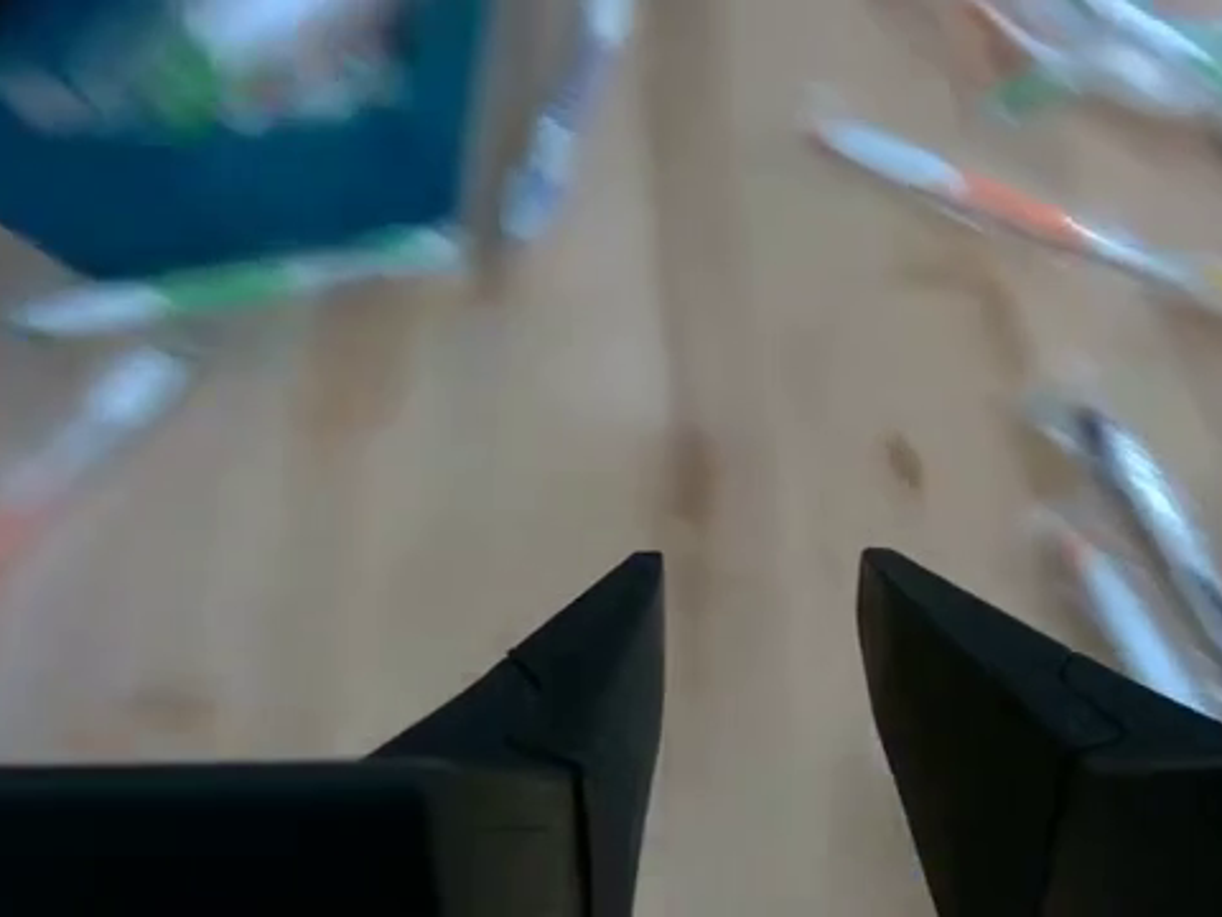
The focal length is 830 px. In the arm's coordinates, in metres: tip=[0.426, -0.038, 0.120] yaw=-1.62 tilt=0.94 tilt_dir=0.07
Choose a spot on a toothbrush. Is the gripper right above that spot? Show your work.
Toothbrush: at (963, 192)
Spot straight below the gripper: (819, 782)
Offset right in the picture ≈ 0.069 m
Offset up in the picture ≈ 0.205 m
Picture right, in the arm's axes = (cos(yaw), sin(yaw)) = (cos(-1.62), sin(-1.62)) = (-0.049, -0.999)
Picture up, in the arm's axes = (-sin(yaw), cos(yaw)) = (0.999, -0.049)
Move = offset right * picture right + offset up * picture up = 0.069 * (-0.049, -0.999) + 0.205 * (0.999, -0.049) = (0.201, -0.079) m
Target = tip + move = (0.426, -0.038) + (0.201, -0.079) = (0.627, -0.117) m
Length of the move = sqrt(0.201^2 + (-0.079)^2) = 0.216 m
Lined up (within 0.02 m)? 0.216 >= 0.02, so no
